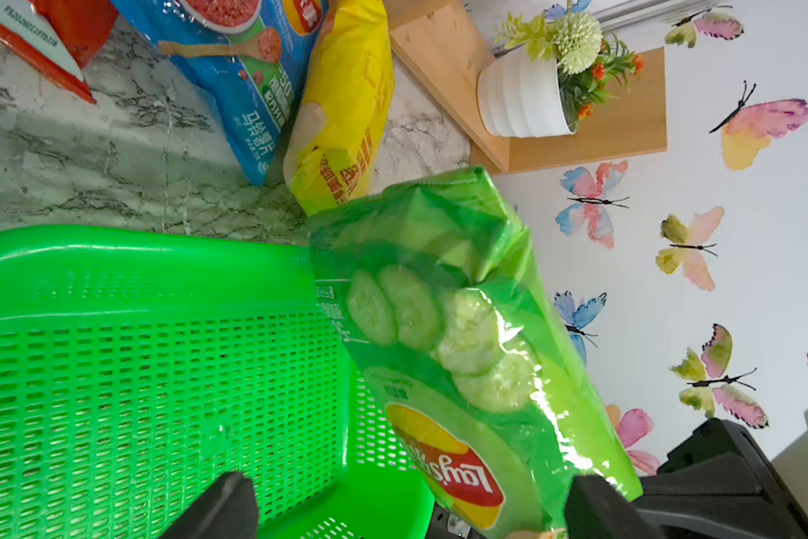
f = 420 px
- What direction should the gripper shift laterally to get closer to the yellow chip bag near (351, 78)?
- Left.
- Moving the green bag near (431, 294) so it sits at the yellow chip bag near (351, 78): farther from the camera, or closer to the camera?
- Farther.
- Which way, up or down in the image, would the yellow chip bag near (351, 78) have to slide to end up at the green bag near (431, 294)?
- Down.
